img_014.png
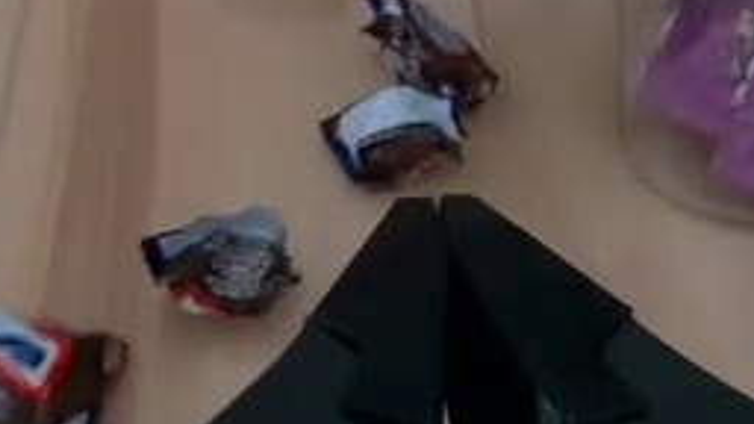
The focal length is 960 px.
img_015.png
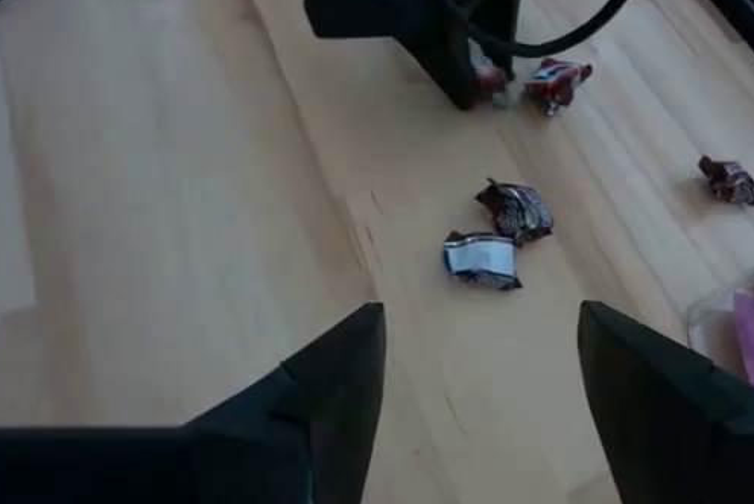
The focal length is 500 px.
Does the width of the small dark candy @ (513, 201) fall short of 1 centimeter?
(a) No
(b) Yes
a
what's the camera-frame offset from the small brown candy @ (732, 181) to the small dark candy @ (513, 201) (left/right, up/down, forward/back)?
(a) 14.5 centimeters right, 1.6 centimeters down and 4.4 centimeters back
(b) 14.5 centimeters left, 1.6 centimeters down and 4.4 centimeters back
b
